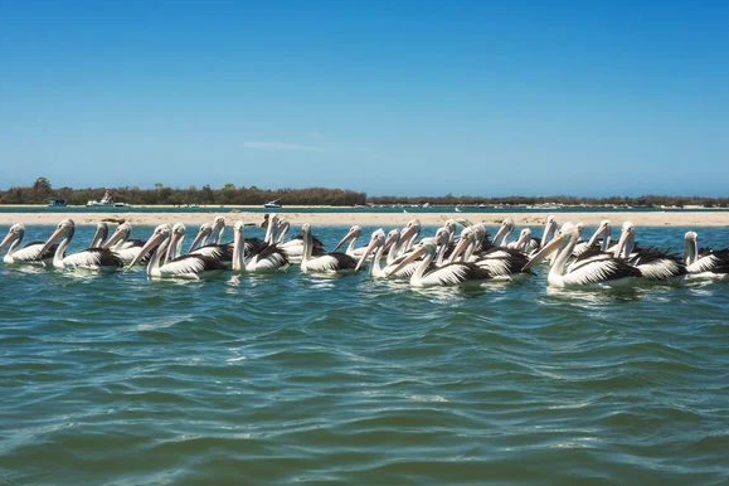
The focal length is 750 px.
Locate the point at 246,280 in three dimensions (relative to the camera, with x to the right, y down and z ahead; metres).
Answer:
(-1.66, 0.52, 10.55)

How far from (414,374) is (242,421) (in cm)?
134

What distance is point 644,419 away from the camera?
12.8 feet

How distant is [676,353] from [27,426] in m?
4.27

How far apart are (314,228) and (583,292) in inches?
710

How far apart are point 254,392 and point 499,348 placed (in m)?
2.05

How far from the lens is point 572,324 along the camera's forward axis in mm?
6597

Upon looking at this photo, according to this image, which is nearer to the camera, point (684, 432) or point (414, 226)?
point (684, 432)

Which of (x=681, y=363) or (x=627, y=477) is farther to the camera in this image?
(x=681, y=363)

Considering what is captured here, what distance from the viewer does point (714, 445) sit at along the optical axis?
3.53 meters

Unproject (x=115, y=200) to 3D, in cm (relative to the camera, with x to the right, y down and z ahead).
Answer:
(-1847, -312, 5570)

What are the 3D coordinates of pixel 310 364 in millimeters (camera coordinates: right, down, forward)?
(-364, 817, 5064)

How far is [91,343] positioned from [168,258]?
540 centimetres

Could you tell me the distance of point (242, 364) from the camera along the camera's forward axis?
5038 millimetres

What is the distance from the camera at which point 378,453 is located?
134 inches

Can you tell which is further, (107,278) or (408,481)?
(107,278)

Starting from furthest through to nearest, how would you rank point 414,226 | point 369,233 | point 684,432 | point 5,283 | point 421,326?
point 369,233 → point 414,226 → point 5,283 → point 421,326 → point 684,432

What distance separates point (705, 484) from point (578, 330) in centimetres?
334

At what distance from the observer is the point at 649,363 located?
16.6 feet

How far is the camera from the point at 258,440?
3546mm

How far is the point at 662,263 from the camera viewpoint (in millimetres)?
9640

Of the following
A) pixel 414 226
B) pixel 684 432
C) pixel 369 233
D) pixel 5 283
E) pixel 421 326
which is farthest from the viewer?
pixel 369 233

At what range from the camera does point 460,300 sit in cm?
837
